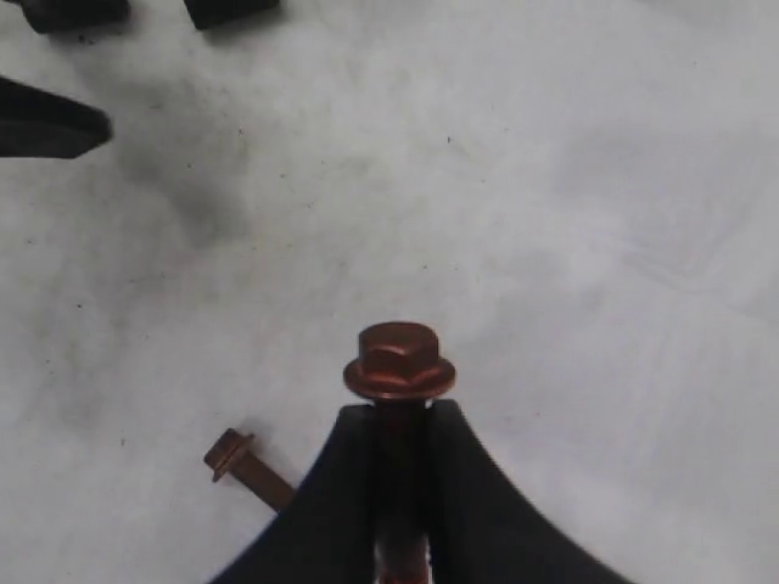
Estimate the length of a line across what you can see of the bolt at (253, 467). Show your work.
Real size ~ 3.1 cm
Opposite edges: (212, 447), (288, 484)
Apparent size = sqrt((288 - 212)**2 + (484 - 447)**2) = 85 px
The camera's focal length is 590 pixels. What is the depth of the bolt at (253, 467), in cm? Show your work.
Distance from the camera = focal length * real size / apparent size = 590 * 3.1 / 85 = 21.5 cm
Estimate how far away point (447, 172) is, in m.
0.225
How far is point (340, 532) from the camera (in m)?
0.075
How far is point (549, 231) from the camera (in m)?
0.223
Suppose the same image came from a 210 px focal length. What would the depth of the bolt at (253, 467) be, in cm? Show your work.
Distance from the camera = focal length * real size / apparent size = 210 * 3.1 / 85 = 7.7 cm
